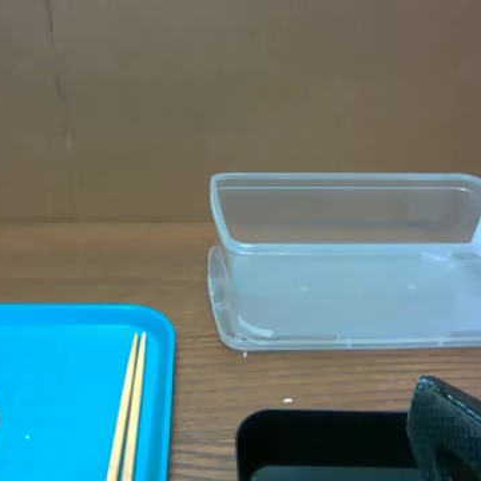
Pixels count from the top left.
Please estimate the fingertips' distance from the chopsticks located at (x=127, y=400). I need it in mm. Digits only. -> 252
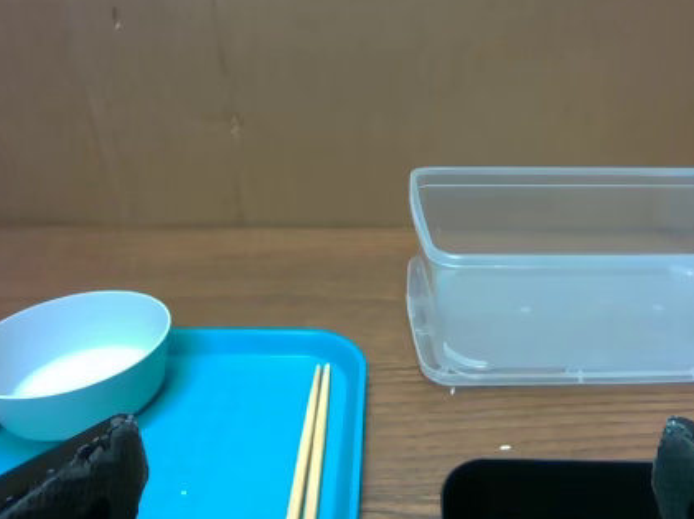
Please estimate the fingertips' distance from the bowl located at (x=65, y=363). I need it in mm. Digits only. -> 384
